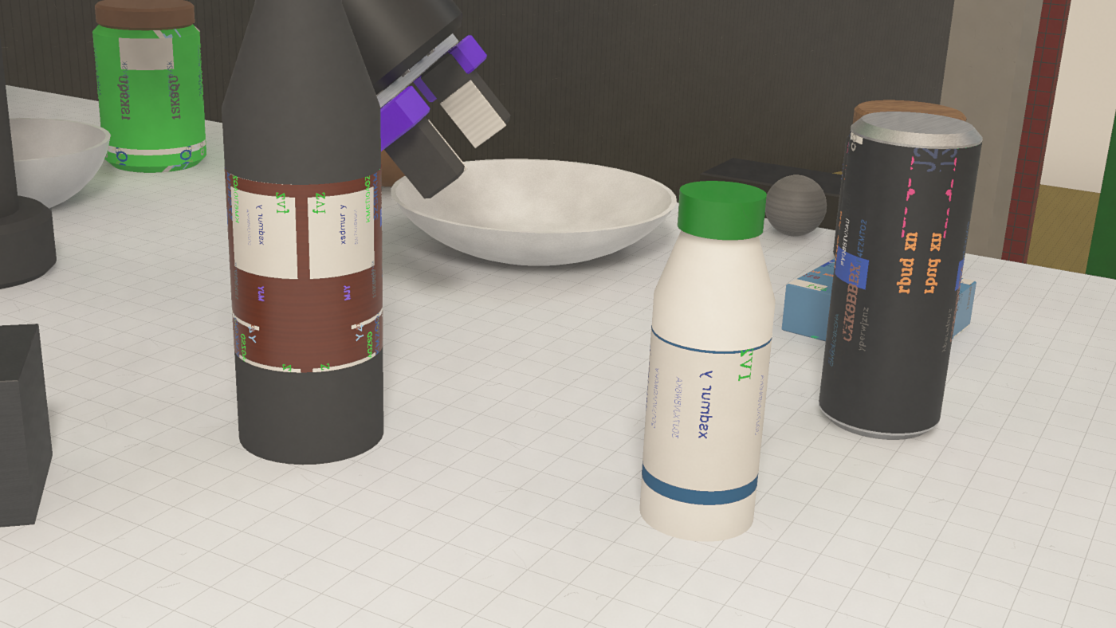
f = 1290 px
[INFO] the ball located at column 795, row 206 depth estimate: 0.824m
[INFO] depth at the spot at column 548, row 151: 4.016m
[INFO] the bowl located at column 538, row 209 camera range: 0.857m
[INFO] the bottle located at column 709, row 367 depth (from camera): 0.448m
